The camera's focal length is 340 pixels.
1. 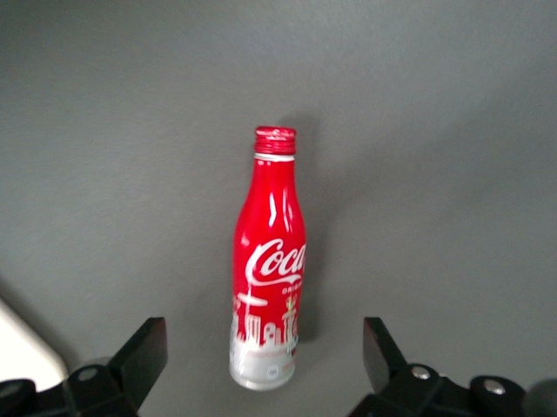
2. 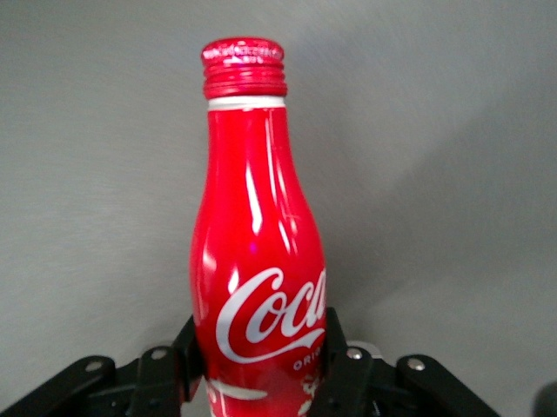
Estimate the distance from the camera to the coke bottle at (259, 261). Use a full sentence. Relative to the camera, the coke bottle at (259, 261) sits at a depth of 10.0 centimeters.
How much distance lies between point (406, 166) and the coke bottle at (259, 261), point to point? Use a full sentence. distance from point (406, 166) to the coke bottle at (259, 261) is roughly 9.7 centimeters
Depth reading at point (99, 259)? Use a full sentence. Relative to the camera, point (99, 259) sits at a depth of 17.3 centimeters.
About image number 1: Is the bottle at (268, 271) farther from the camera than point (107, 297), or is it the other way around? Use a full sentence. Between the bottle at (268, 271) and point (107, 297), the object deeper in the scene is point (107, 297).
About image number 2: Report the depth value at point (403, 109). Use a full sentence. From where the picture was taken, point (403, 109) is about 15.6 centimeters away.
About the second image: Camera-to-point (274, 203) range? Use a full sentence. The distance from the camera to point (274, 203) comes out to 10.3 centimeters.
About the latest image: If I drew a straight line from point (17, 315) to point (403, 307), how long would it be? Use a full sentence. In the real scene, point (17, 315) and point (403, 307) are separated by 20.9 centimeters, point to point.
